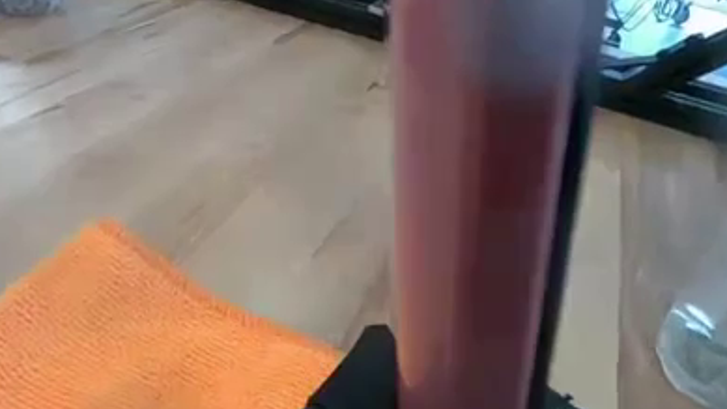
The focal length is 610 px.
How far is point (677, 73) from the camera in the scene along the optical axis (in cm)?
47.3

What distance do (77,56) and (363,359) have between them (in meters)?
0.40

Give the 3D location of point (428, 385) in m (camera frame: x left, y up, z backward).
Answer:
(-0.007, -0.020, -0.064)

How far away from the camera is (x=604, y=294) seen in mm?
287

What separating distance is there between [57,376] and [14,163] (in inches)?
6.05

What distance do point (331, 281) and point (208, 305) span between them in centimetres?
6.1

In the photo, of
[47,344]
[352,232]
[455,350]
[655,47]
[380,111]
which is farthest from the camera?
[655,47]

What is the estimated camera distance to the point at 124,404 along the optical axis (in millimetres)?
180

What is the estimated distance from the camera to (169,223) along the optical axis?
10.90 inches

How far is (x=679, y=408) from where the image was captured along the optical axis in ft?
0.75

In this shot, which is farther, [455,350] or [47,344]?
[47,344]

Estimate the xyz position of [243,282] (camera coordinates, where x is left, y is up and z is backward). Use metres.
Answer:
(0.050, -0.033, -0.251)

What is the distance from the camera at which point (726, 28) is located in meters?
0.44

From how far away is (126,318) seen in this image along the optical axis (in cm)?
20.5

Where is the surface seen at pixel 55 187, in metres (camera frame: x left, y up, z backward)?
(0.145, 0.007, -0.286)

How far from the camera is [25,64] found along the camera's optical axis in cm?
39.0

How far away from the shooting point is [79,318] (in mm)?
199

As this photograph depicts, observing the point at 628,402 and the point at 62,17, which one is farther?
the point at 62,17

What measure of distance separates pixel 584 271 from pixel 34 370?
24.4 cm

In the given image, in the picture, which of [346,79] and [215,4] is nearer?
[346,79]

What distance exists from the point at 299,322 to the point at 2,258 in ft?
0.40

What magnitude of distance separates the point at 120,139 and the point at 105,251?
0.443ft

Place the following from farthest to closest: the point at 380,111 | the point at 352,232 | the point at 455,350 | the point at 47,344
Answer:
the point at 380,111, the point at 352,232, the point at 47,344, the point at 455,350
